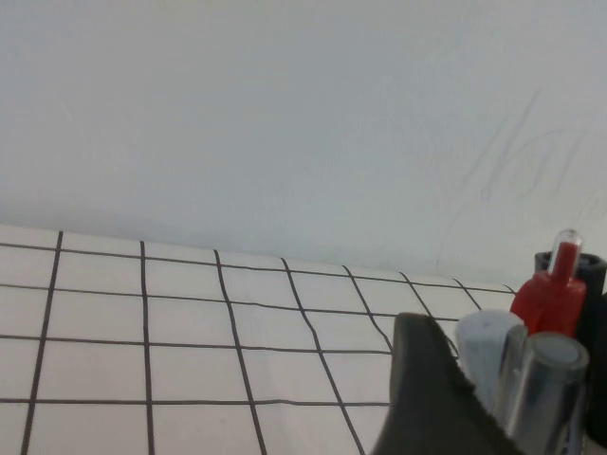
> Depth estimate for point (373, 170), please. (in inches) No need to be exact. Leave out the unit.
16
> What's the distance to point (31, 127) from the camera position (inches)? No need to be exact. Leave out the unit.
13
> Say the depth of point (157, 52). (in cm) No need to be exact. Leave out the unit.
33
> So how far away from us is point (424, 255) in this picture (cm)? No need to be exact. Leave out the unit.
45
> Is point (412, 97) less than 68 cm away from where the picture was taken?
Yes.
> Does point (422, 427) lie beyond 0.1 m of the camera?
No.
